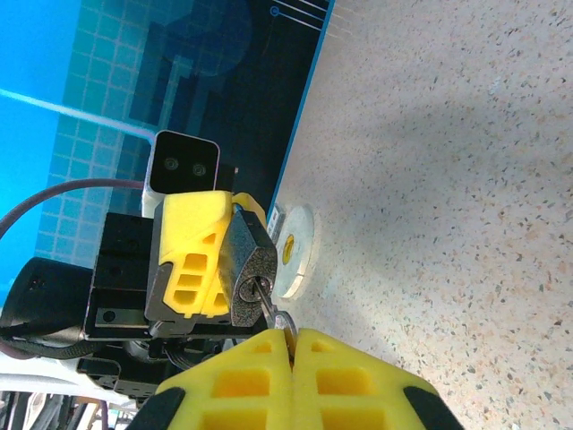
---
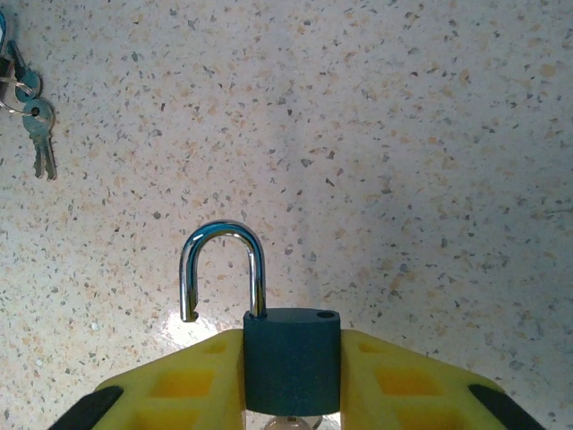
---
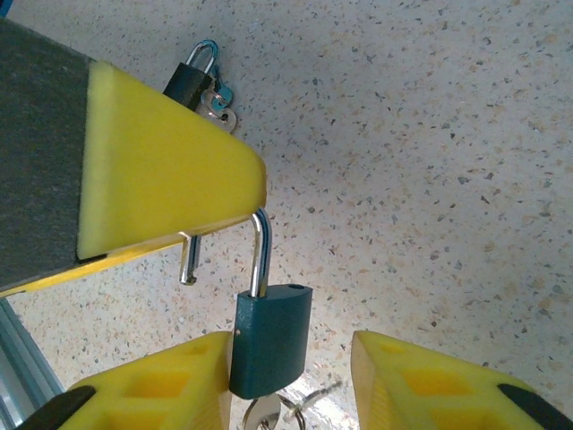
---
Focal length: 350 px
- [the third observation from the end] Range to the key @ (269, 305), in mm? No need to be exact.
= 110
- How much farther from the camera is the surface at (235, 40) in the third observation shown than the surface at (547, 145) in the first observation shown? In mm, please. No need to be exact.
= 76
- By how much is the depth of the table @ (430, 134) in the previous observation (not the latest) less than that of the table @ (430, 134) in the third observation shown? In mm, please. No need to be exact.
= 37
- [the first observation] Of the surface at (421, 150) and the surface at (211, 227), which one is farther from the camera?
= surface at (421, 150)
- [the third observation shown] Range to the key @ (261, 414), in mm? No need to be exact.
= 95
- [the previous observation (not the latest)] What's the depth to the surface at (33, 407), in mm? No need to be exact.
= 175
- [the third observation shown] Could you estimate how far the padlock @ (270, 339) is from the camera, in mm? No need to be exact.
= 84
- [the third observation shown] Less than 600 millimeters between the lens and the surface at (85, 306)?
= Yes.
